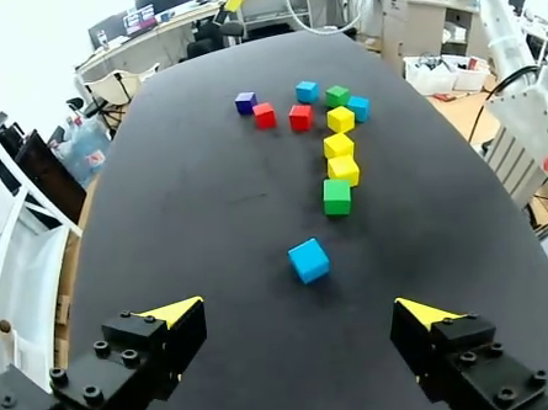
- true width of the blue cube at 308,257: 3.2 centimetres
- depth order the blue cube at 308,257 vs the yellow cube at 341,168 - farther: The yellow cube
